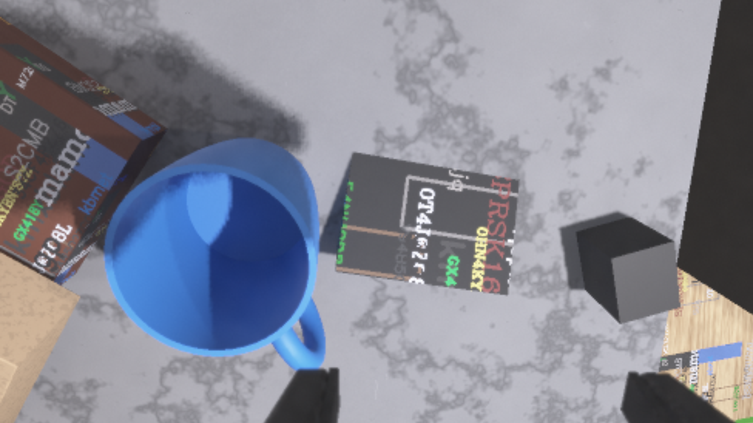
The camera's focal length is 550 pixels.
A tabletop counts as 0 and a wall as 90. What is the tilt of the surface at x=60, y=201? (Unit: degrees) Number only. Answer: 0
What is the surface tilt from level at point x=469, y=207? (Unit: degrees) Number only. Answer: 25
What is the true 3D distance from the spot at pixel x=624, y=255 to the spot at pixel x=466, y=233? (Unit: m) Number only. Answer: 0.072
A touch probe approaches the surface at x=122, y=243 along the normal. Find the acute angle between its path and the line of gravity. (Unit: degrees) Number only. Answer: 90
